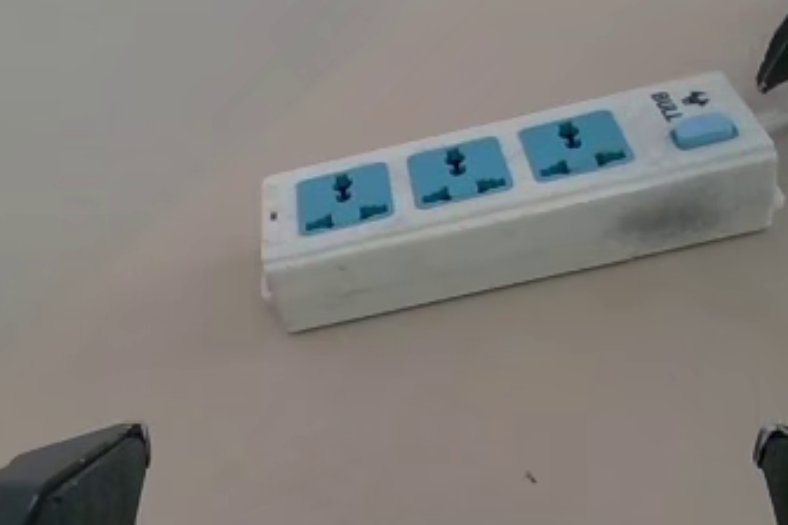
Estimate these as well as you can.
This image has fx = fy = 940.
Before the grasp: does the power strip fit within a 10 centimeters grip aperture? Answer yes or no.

Yes

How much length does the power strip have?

16.8 centimeters

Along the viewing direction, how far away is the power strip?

30.2 centimeters

